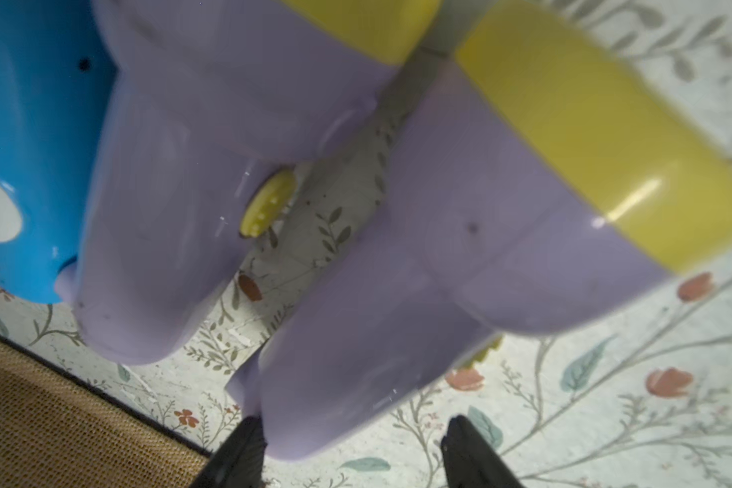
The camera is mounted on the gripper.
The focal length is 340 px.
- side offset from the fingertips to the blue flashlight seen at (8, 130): 7.3 centimeters left
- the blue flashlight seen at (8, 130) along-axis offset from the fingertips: 0.8 centimeters
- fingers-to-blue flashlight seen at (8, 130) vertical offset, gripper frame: 7.6 centimeters up
